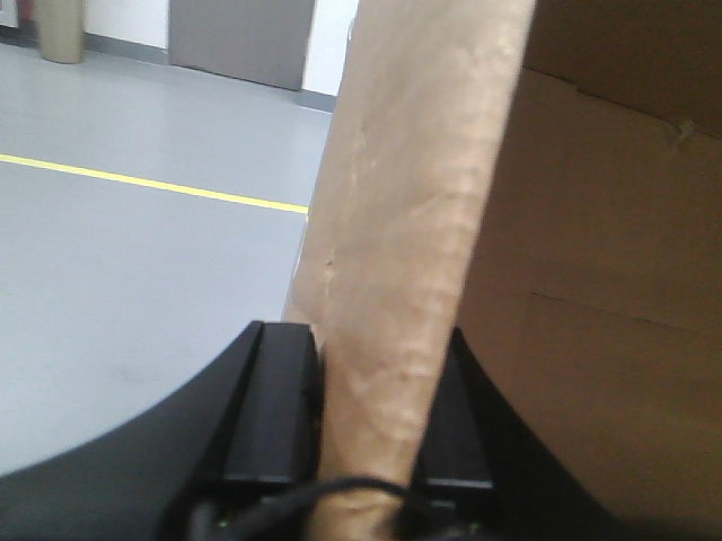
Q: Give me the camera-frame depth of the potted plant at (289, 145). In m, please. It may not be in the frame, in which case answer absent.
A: absent
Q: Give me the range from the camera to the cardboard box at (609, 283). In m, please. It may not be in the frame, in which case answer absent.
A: 0.353 metres.
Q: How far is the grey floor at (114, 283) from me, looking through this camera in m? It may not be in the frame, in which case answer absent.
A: 1.567 metres.
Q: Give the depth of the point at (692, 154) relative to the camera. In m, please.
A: 0.356 metres.
